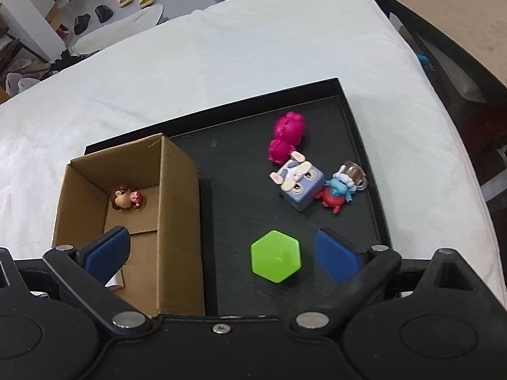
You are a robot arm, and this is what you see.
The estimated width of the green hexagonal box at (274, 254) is 50 mm.
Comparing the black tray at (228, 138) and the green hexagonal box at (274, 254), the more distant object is the black tray.
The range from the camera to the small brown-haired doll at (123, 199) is 383 mm.
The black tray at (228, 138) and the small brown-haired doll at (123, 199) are 159 mm apart.
